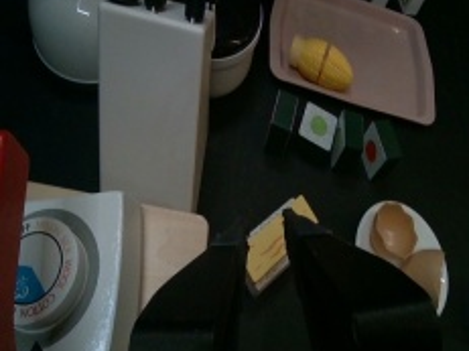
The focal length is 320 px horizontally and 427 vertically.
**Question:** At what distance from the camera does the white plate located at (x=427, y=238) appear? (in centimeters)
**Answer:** about 32.6 cm

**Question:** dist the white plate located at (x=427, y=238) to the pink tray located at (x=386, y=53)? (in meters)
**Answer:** about 0.199 m

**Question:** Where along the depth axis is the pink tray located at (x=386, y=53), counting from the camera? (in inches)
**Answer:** about 16.7 in

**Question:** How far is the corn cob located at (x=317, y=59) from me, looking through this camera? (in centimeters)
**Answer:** about 34.8 cm

